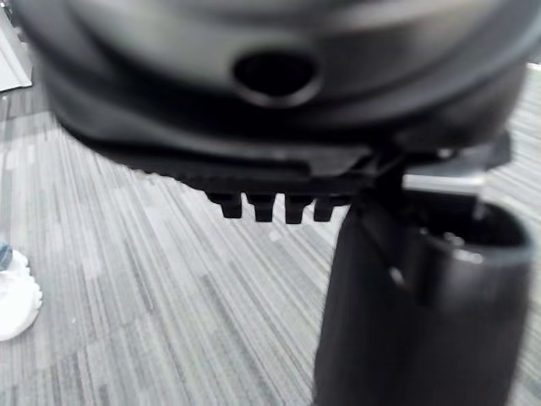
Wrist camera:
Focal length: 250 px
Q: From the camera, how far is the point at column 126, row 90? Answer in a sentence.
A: Measured from the camera, the point at column 126, row 90 is 4.2 cm away.
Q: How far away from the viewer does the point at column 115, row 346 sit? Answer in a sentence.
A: In camera coordinates, the point at column 115, row 346 has a depth of 51.6 cm.
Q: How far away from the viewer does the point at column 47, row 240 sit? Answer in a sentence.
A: The depth of the point at column 47, row 240 is 69.7 cm.
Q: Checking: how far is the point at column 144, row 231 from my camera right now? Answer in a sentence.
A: The camera sees the point at column 144, row 231 at a depth of 72.2 cm.
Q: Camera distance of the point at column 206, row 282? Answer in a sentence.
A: Relative to the camera, the point at column 206, row 282 sits at a depth of 61.4 cm.
